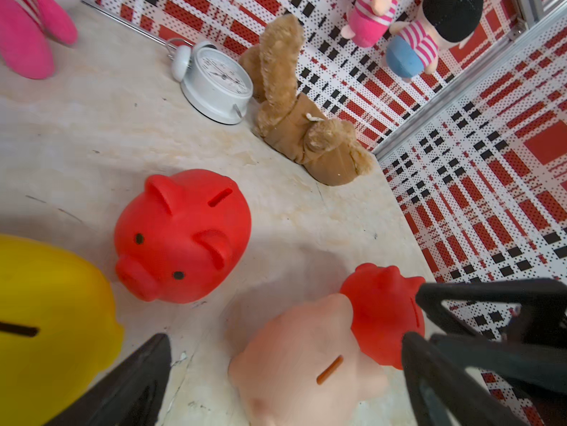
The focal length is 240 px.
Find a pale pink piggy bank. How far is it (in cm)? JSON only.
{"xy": [303, 374], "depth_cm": 18.1}
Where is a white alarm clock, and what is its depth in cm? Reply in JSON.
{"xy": [215, 81], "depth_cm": 36.8}
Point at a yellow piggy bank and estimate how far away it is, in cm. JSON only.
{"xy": [29, 329], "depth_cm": 11.7}
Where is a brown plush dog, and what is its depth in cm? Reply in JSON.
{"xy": [317, 142], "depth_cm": 38.7}
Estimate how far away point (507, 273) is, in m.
0.57
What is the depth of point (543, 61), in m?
0.57
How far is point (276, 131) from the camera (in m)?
0.42
